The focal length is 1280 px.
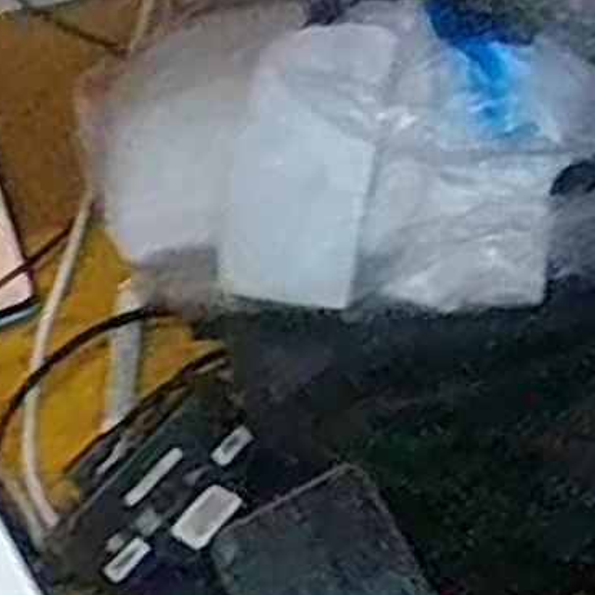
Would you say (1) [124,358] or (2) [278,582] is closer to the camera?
(2) [278,582]

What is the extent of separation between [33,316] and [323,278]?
8.07 inches

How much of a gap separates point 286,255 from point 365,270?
37mm

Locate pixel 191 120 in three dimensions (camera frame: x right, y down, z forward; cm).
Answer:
(-4.9, -8.2, 59.2)

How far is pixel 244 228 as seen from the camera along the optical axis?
0.59 meters

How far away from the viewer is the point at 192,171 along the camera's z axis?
1.962 ft

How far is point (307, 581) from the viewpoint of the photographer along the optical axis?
0.56 meters

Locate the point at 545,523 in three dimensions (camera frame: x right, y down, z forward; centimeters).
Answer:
(11.5, 10.4, 59.4)

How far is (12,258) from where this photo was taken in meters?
0.73

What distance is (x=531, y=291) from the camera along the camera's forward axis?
583 mm

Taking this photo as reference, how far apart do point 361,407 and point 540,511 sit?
0.10m

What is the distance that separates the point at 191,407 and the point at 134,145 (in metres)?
0.13

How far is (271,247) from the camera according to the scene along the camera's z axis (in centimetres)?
58.4

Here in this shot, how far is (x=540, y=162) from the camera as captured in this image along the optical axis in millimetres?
532

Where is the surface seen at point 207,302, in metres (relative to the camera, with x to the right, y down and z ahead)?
(-0.044, 0.002, 0.621)

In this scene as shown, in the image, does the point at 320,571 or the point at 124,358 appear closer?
the point at 320,571

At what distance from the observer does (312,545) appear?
56.2 centimetres

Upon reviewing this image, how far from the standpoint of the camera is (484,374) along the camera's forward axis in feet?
1.96

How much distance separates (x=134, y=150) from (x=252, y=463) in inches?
6.28

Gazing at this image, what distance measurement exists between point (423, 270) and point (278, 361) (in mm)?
84

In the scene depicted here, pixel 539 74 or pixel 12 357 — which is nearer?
pixel 539 74
